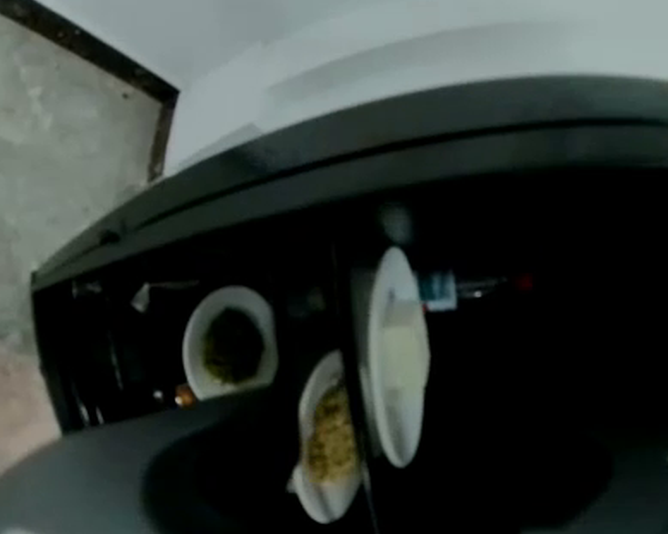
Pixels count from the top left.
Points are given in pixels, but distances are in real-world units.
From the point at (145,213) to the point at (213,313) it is 7.4 in.
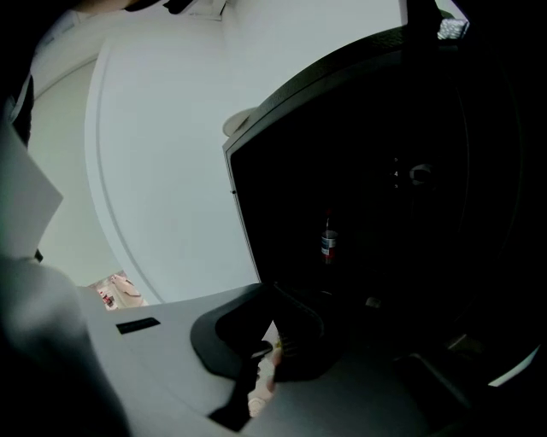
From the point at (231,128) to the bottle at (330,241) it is 16.8 in.
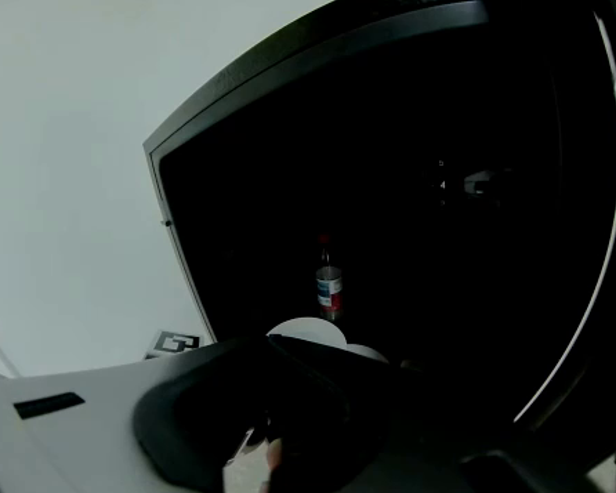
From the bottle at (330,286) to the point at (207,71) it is 28.2 in.
